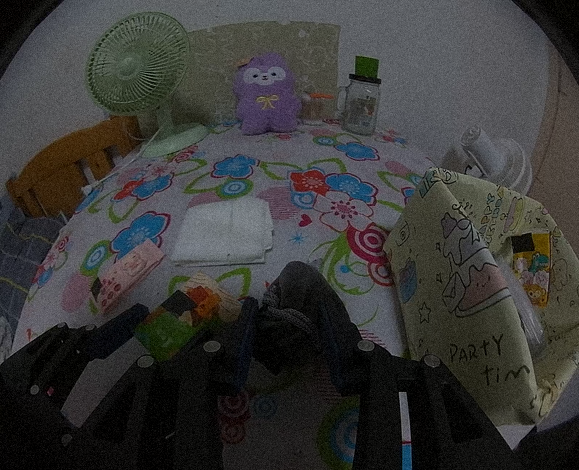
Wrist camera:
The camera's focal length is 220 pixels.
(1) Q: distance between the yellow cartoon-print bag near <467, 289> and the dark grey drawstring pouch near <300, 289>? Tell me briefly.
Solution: Close to 8.8 cm.
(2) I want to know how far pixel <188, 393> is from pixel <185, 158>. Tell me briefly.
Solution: About 40.6 cm apart.
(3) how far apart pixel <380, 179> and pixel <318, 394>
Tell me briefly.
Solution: I'd say 28.6 cm.
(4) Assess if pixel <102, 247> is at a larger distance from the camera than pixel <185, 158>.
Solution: No.
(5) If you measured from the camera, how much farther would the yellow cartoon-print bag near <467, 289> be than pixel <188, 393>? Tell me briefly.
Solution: It's 2.6 cm deeper.
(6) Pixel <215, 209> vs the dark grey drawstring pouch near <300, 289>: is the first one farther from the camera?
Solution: Yes.
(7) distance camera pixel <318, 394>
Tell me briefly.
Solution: Its depth is about 12.0 cm.
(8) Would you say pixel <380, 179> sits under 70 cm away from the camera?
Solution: Yes.
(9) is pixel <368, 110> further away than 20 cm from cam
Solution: Yes.
